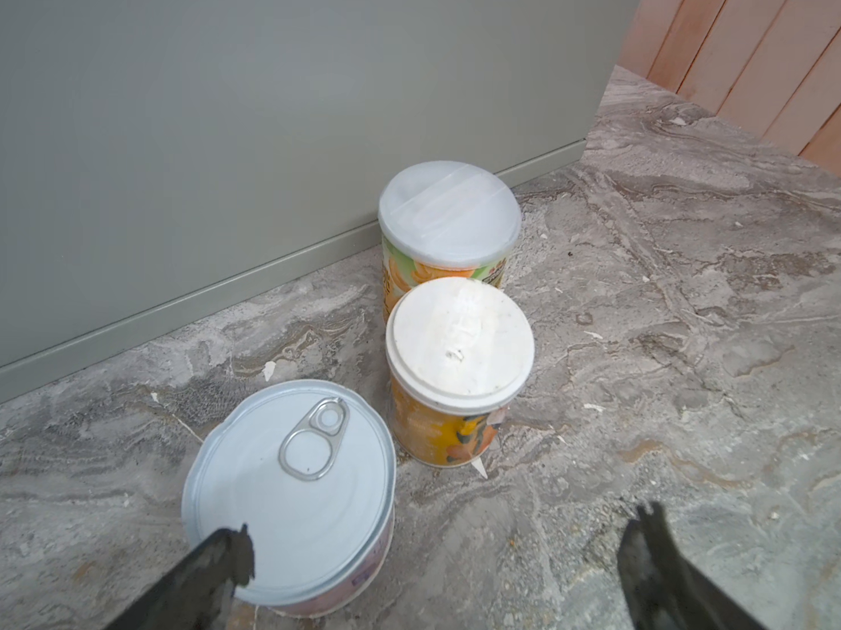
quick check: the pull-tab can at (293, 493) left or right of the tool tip left
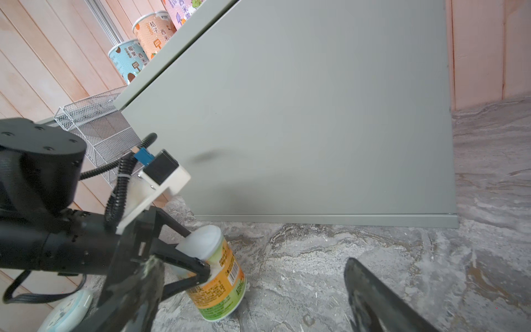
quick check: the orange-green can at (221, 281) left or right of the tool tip left
